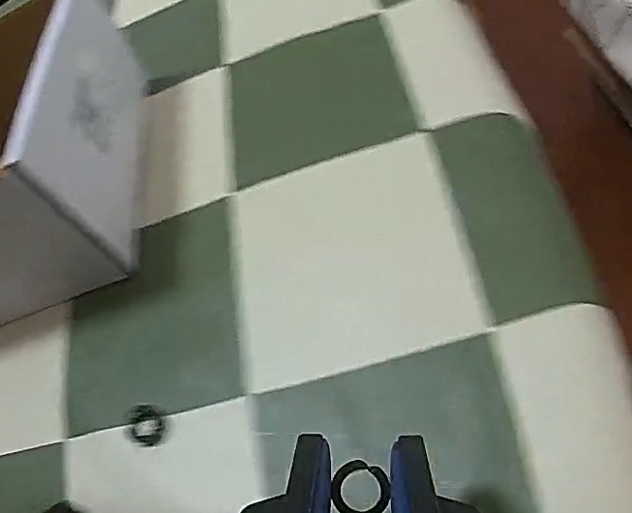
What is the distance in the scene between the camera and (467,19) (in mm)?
246

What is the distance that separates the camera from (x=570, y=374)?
6.09 inches

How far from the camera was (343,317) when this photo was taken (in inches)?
7.37

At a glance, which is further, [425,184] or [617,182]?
[617,182]

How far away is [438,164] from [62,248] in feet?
0.45

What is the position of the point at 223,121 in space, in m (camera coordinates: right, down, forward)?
(-0.041, -0.059, 0.253)

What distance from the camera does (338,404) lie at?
173 millimetres

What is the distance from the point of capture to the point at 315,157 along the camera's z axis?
224 millimetres

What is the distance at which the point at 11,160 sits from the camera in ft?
0.55

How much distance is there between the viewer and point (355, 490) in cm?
12.4

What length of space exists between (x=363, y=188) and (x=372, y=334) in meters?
0.06

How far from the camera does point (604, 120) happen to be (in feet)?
2.42

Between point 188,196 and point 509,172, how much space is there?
12.4 centimetres

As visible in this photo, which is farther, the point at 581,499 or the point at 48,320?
the point at 48,320

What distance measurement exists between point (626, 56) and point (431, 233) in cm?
48.0

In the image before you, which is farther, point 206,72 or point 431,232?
point 206,72

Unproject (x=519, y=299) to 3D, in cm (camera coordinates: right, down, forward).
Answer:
(6.1, 1.2, 17.1)
